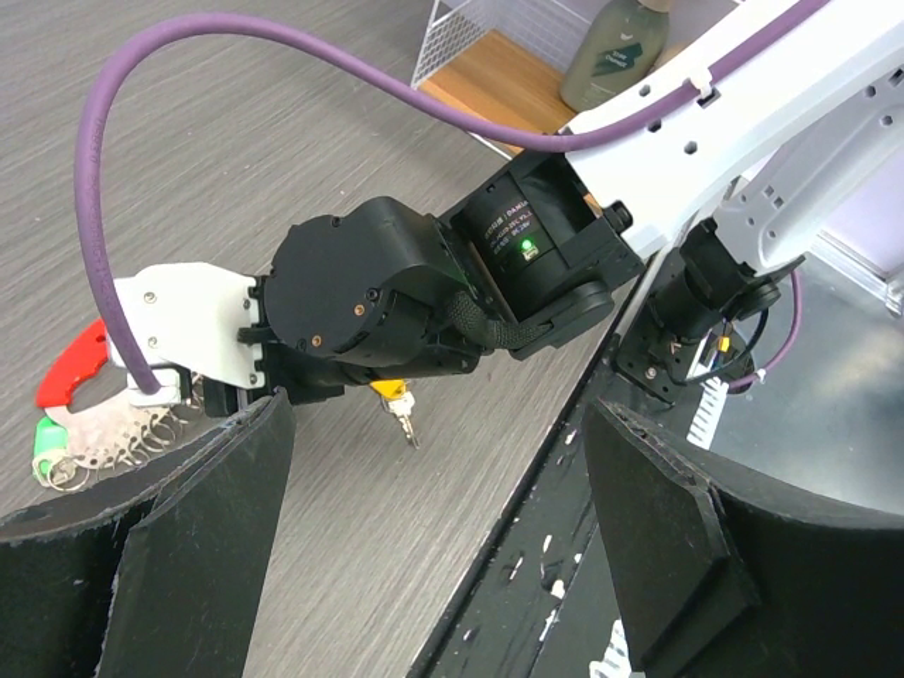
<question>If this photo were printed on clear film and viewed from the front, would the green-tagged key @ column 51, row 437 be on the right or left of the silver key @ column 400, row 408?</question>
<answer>Left</answer>
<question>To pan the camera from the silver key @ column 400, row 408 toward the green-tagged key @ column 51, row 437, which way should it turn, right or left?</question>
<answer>Left</answer>
